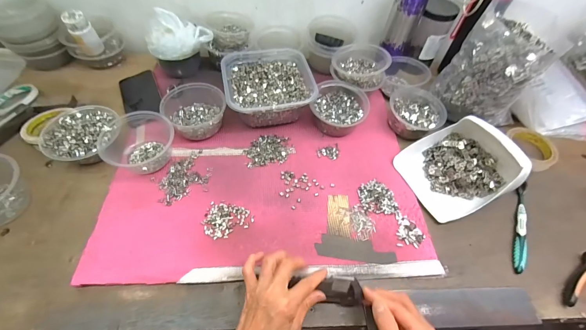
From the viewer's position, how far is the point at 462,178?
50.4cm

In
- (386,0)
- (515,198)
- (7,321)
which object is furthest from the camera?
(386,0)

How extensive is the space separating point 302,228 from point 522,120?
0.54 m

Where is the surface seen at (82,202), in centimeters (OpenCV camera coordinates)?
(-34.8, 6.2, 46.4)

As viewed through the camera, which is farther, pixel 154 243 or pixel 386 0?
pixel 386 0

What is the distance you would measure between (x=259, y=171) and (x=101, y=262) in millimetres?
266

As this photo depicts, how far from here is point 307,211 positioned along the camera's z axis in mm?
466

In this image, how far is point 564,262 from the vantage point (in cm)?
45.3

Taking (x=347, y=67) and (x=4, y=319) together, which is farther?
(x=347, y=67)

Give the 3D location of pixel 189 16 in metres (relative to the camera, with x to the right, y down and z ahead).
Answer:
(-0.233, -0.334, 0.632)

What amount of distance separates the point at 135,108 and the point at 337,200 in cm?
58.6

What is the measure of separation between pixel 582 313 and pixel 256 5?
80.9 cm

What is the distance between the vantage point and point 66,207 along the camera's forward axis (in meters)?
0.46

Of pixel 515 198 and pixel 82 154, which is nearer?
pixel 82 154

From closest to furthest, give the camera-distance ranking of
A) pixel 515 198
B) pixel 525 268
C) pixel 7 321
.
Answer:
pixel 7 321 → pixel 525 268 → pixel 515 198

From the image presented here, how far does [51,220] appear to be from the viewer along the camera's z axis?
1.464ft

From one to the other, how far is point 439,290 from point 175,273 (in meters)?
0.38

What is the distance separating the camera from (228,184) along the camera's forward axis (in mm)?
483

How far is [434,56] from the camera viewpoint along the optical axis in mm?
691

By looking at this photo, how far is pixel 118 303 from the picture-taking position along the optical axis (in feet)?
1.25

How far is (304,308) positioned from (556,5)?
0.87m

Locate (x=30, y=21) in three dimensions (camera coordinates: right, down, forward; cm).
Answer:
(-53.7, -29.3, 57.5)

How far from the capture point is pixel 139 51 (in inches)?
27.05
